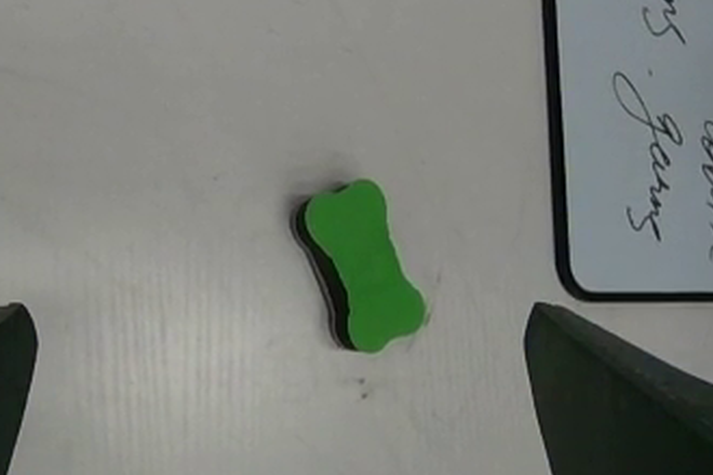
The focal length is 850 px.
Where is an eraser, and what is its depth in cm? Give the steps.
Pixel: (361, 264)
Edge pixels: (329, 190), (388, 341)
Apparent size = sqrt((388 - 329)^2 + (341 - 190)^2) = 162 px
Physical size ≈ 7.0 cm
Distance = focal length * physical size / apparent size = 850 * 7.0 / 162 = 36.7 cm
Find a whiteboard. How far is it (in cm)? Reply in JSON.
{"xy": [681, 42], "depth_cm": 48.0}
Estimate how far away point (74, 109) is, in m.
0.34
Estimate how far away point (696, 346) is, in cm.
45.6
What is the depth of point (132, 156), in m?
0.34
